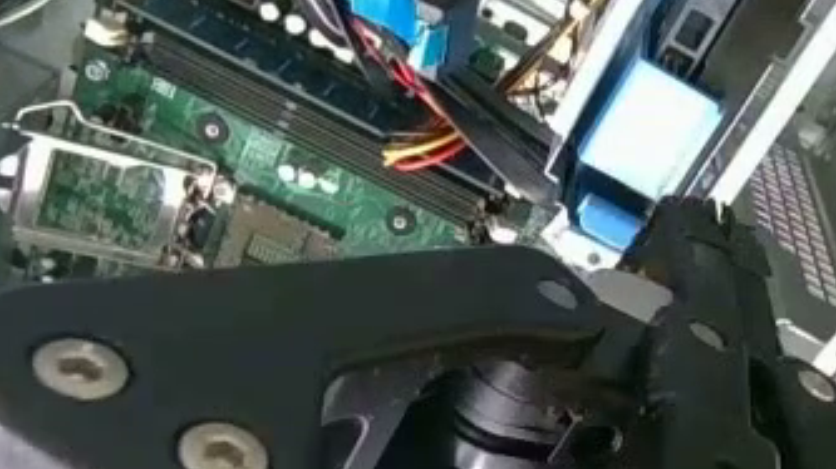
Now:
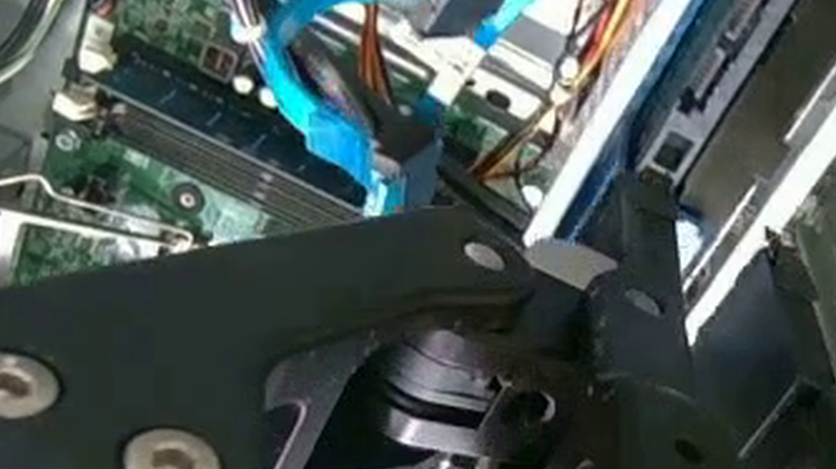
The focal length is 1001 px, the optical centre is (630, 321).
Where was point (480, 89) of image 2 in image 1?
[498, 20]
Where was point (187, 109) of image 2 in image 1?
[215, 34]
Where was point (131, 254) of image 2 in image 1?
[157, 186]
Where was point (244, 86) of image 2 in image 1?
[271, 13]
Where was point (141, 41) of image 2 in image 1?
out of view
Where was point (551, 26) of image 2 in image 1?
out of view
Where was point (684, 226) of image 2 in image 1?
[704, 105]
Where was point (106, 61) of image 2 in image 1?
out of view
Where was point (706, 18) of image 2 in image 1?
out of view
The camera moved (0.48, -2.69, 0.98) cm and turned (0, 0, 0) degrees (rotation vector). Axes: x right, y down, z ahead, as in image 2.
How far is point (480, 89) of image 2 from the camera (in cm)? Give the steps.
In image 1: (498, 20)
Lens distortion: small
Without the rotation = (498, 20) rotated by (0, 0, 0) degrees = (498, 20)
Parallax in y = 20 - 89 = -69 px
Pixels from centre = 20 - 321 = -301 px
Depth = (focal length * move down - pixels from centre * move ahead) / parallax = (1001 * (-2.69) - (-301) * 0.98) / (-69) = (-2692.69 - (-294.98)) / (-69) = -2397.71 / (-69) = 34.7 cm
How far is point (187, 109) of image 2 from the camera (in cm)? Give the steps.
In image 1: (215, 34)
Lens distortion: small
Without the rotation = (215, 34) rotated by (0, 0, 0) degrees = (215, 34)
Parallax in y = 34 - 109 = -75 px
Pixels from centre = 34 - 321 = -287 px
Depth = (focal length * move down - pixels from centre * move ahead) / parallax = (1001 * (-2.69) - (-287) * 0.98) / (-75) = (-2692.69 - (-281.26)) / (-75) = -2411.43 / (-75) = 32.2 cm
